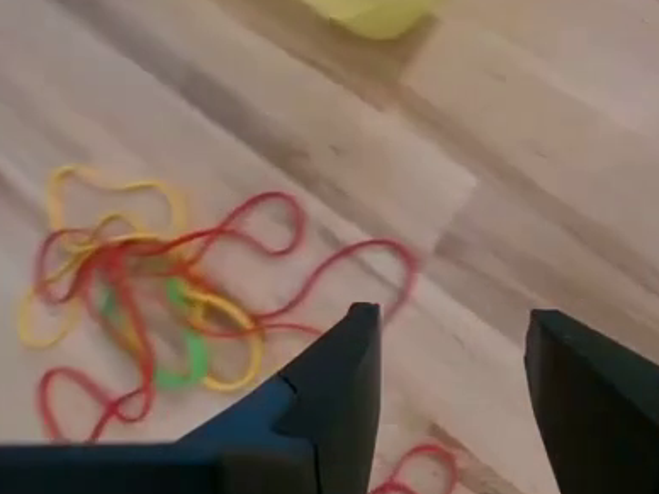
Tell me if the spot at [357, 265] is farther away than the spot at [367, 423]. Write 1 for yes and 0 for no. 1
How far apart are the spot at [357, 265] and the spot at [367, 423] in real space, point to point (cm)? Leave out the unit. 13.7
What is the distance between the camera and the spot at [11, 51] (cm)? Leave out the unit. 30.5
